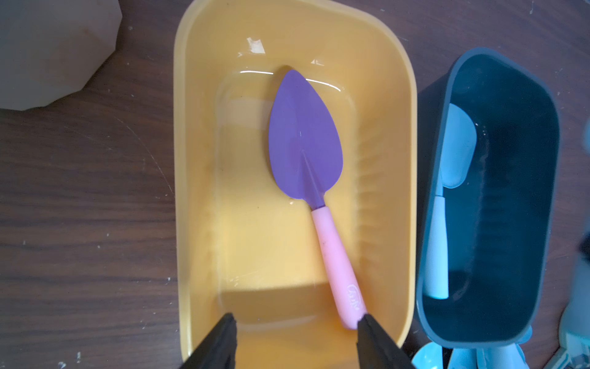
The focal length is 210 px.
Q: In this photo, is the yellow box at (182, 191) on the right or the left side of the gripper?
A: left
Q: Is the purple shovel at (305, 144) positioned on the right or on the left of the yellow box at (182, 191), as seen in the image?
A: right
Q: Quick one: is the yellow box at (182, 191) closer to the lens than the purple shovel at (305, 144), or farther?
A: closer
